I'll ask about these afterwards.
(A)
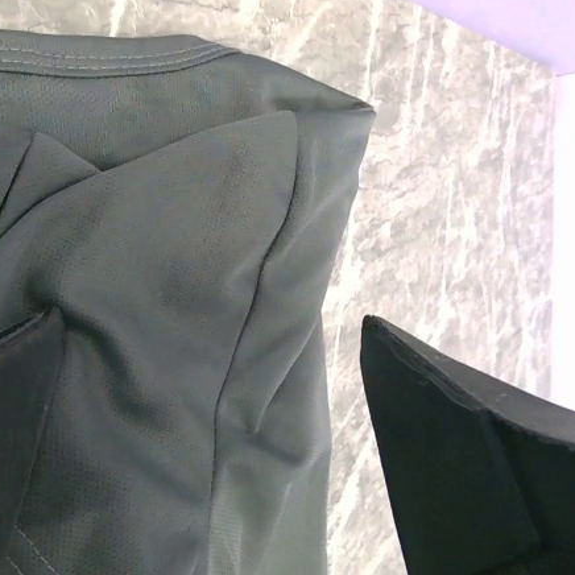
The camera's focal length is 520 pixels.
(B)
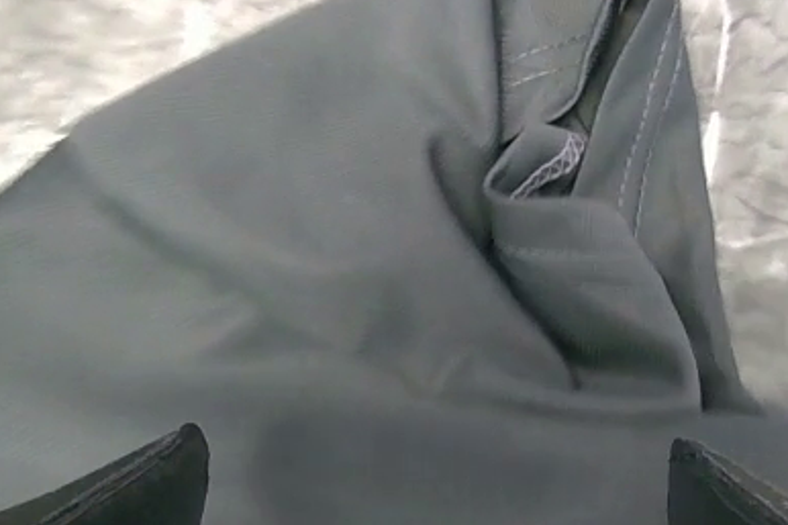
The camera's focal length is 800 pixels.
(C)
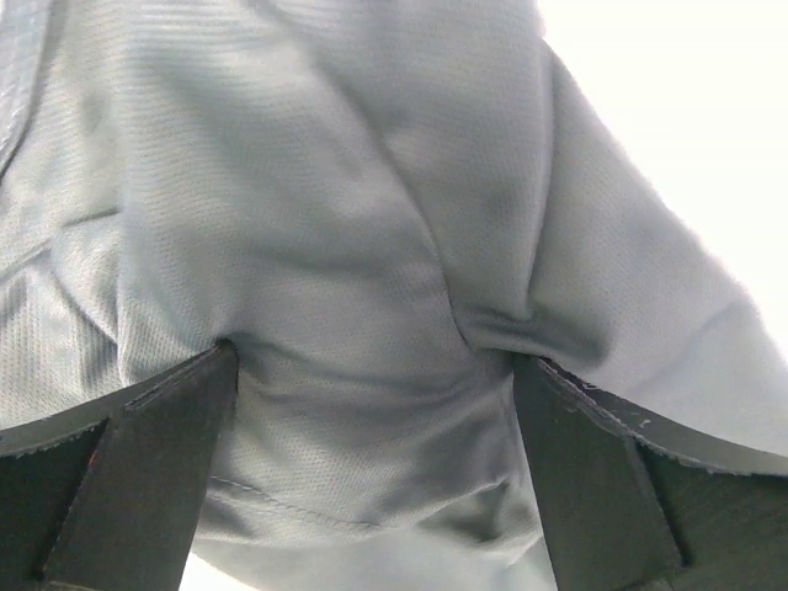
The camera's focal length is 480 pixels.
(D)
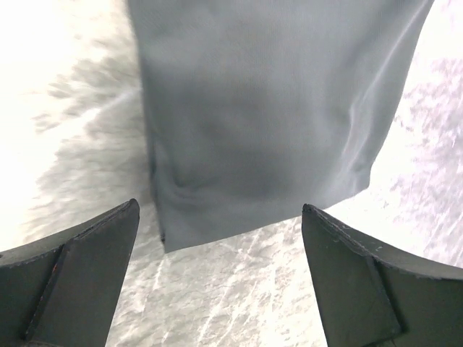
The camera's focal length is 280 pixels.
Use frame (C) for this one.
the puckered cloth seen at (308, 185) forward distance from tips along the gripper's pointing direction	1.8 centimeters
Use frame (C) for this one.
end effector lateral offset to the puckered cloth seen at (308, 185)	Left by 1.5 centimeters
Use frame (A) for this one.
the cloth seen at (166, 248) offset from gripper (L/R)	Left by 1.4 centimeters
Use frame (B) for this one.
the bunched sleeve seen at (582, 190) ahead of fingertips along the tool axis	7.3 centimeters
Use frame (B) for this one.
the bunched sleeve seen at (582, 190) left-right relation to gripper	Right
